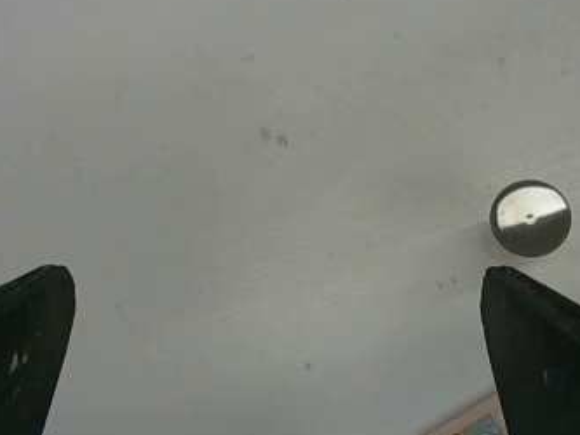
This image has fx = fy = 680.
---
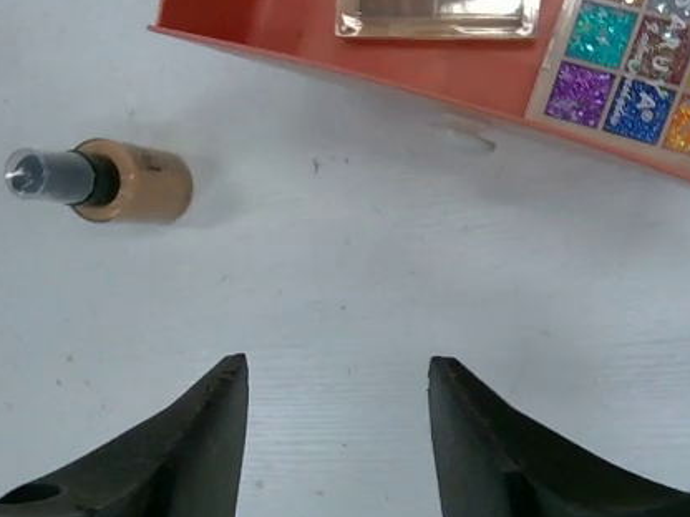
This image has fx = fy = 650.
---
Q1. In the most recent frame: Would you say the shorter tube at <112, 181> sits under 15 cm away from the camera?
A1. No

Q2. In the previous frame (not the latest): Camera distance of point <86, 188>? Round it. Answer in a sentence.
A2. The range from the camera to point <86, 188> is 44 cm.

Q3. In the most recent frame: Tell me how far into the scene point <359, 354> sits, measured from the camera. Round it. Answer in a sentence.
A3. The depth of point <359, 354> is 31 cm.

